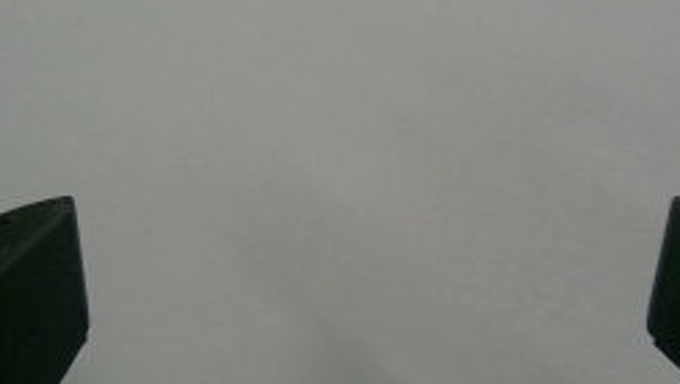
i need the depth for pixel (214, 203)
[cm] 22.6 centimetres from the camera.
Give me the range from the camera to pixel (255, 6). [cm] 27.7 centimetres.
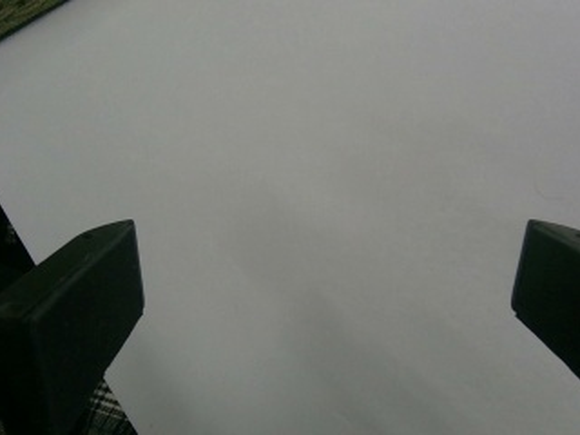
i need the depth for pixel (247, 261)
[cm] 20.1 centimetres from the camera.
Give me the range from the camera to pixel (280, 254). [cm] 20.0 centimetres.
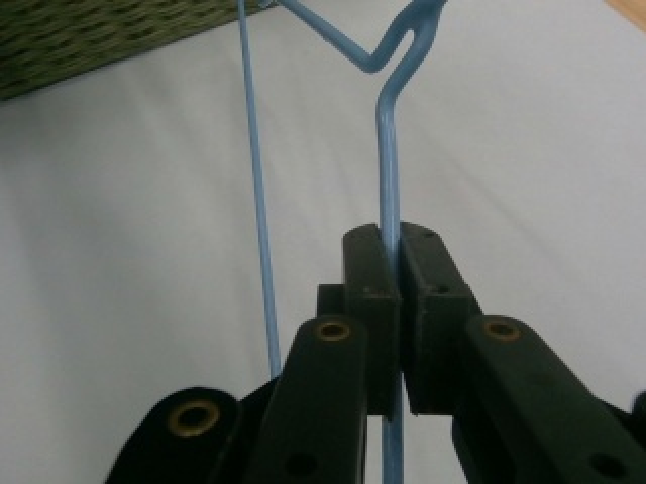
i need the depth for pixel (164, 186)
[cm] 29.1 centimetres from the camera.
Give me the range from the camera to pixel (570, 309). [cm] 23.5 centimetres.
